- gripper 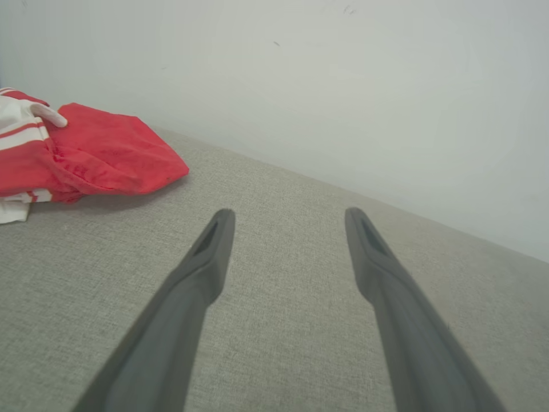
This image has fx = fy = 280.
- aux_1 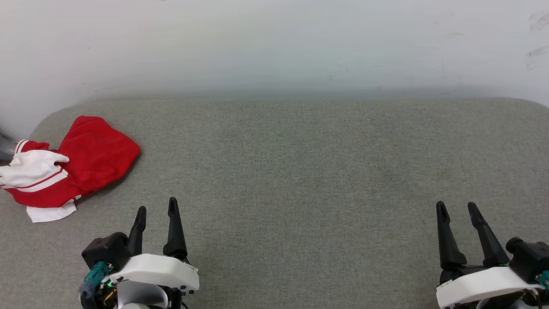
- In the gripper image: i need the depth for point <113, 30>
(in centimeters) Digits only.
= 55.6
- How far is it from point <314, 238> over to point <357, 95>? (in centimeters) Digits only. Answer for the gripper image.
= 34.9
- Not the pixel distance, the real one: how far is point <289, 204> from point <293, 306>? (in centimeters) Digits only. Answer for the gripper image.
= 15.6
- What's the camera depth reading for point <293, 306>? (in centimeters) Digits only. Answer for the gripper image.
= 24.8
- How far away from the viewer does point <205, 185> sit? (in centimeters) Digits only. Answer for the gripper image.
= 35.5
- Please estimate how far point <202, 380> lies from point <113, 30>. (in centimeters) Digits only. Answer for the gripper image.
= 64.9
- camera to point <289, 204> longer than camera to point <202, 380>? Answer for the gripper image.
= yes
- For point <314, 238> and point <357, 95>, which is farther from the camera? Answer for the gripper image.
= point <357, 95>
